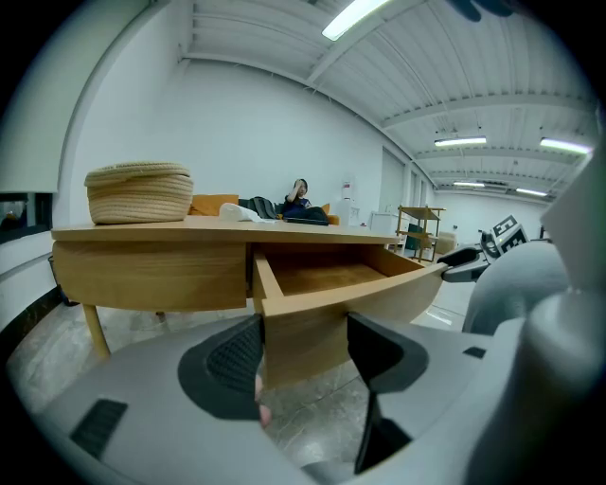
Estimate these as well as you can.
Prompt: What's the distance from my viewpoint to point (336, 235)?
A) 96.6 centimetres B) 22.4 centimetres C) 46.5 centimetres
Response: B) 22.4 centimetres

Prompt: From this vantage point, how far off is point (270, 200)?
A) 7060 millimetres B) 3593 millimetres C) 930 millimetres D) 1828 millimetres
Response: D) 1828 millimetres

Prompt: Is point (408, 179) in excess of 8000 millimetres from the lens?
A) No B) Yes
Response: A) No

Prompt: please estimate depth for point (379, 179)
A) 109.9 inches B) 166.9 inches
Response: A) 109.9 inches

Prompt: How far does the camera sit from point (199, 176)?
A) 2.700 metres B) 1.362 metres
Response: B) 1.362 metres

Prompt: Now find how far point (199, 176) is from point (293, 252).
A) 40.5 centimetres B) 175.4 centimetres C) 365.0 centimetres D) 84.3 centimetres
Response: B) 175.4 centimetres

